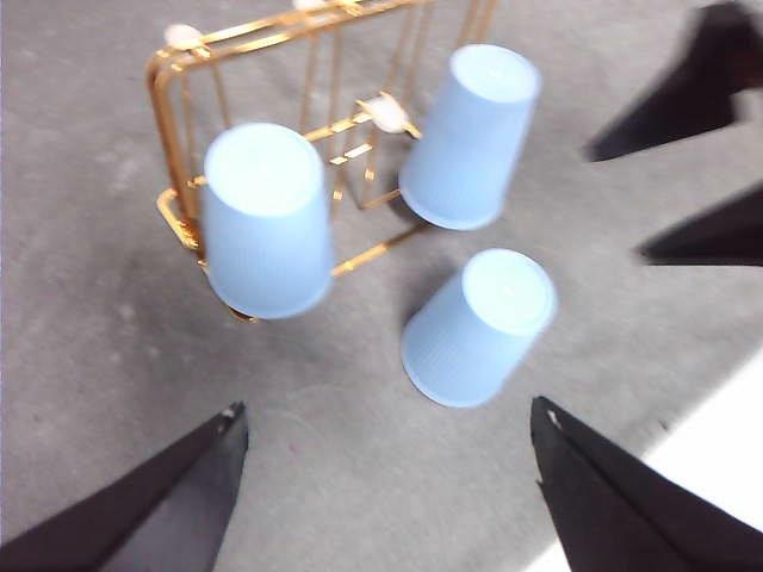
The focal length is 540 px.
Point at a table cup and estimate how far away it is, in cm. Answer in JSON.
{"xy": [478, 328], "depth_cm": 30.6}
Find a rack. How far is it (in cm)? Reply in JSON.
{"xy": [165, 113], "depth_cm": 28.1}
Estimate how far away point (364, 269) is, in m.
0.429
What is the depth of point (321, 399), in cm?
37.6
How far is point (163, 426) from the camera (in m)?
0.348
